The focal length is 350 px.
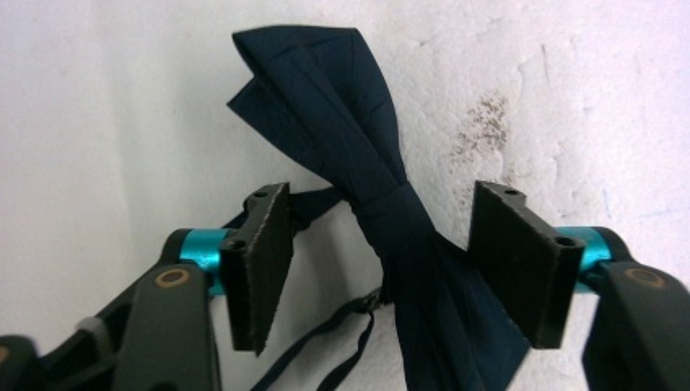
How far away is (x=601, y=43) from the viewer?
0.408 feet

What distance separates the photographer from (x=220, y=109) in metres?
0.122

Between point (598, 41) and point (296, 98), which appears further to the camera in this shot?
point (598, 41)

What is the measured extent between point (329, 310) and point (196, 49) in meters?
0.102

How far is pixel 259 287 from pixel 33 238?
4.08 inches

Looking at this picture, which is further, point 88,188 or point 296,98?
point 88,188

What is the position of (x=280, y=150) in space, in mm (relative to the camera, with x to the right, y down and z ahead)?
(-19, -13, 105)

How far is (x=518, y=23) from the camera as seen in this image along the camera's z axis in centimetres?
12.4

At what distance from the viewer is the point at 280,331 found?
12.4 centimetres

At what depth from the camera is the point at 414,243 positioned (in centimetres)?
9.9

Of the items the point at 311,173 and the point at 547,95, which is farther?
the point at 547,95

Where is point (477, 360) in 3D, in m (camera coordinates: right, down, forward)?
(0.037, 0.046, 0.098)

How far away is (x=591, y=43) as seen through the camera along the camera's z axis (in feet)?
0.408

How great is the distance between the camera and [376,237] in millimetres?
101

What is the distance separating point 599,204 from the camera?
12.4cm

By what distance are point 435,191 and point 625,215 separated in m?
0.069

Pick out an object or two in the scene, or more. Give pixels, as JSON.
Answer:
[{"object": "navy bow tie", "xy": [326, 98]}]
